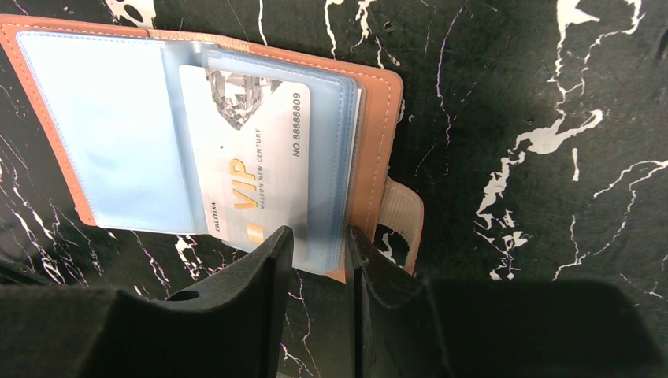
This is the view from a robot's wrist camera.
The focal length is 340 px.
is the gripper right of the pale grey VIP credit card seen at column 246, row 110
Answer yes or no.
yes
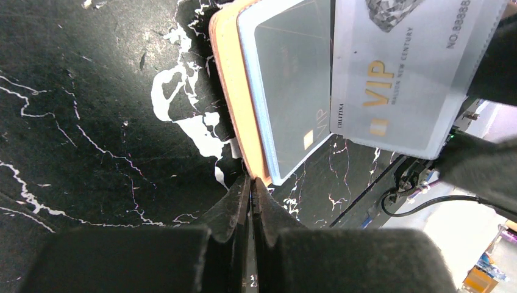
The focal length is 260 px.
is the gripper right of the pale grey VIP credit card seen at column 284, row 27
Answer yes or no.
no
